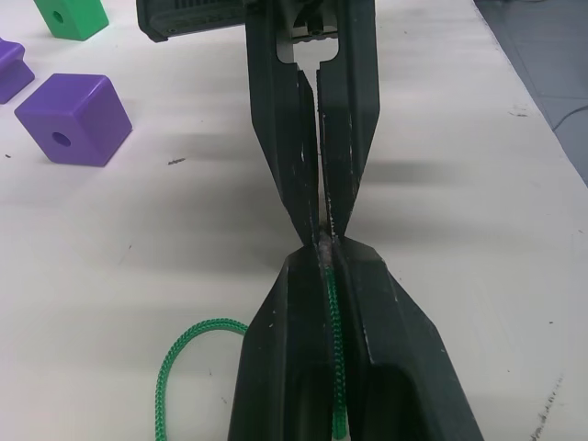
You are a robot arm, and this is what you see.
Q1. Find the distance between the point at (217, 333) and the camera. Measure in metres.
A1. 0.105 m

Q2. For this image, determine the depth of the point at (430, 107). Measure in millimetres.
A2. 175 mm

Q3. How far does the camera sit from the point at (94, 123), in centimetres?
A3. 15.4 cm

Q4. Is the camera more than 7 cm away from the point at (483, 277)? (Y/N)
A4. Y

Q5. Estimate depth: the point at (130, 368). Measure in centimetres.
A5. 10.1 cm

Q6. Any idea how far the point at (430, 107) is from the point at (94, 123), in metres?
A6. 0.154 m

